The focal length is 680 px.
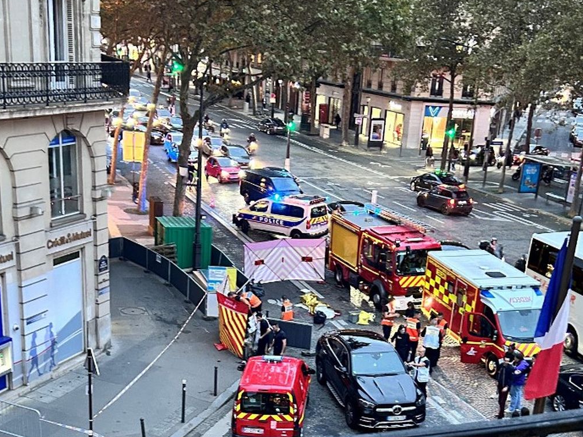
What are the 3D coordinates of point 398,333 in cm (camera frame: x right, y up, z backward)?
(292, -315, -1870)

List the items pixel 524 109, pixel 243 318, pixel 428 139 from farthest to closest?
pixel 428 139 > pixel 524 109 > pixel 243 318

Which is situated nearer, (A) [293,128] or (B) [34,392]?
(B) [34,392]

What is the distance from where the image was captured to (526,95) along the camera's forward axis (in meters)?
38.2

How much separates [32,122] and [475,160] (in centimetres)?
4302

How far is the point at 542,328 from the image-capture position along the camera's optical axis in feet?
32.5

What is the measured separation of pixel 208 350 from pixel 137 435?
198 inches

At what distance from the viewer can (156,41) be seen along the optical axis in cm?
3969

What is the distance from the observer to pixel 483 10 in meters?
42.0

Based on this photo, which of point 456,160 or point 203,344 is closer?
point 203,344

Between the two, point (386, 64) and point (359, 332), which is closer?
point (359, 332)

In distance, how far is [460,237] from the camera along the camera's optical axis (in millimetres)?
32057

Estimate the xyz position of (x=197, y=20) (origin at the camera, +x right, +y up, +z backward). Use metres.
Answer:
(-3.90, 8.24, -28.39)

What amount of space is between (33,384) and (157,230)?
1144cm

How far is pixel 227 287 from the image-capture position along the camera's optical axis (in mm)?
21767

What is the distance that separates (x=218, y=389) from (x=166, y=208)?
19.6 meters

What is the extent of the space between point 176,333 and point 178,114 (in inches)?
2079

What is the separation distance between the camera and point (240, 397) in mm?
14591

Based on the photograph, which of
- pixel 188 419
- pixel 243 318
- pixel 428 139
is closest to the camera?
pixel 188 419

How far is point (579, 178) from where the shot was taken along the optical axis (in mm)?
36752

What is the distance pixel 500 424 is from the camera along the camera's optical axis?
2.56 m

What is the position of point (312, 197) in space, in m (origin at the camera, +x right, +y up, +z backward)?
(0.94, 0.95, -31.21)

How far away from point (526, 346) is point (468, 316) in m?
1.83
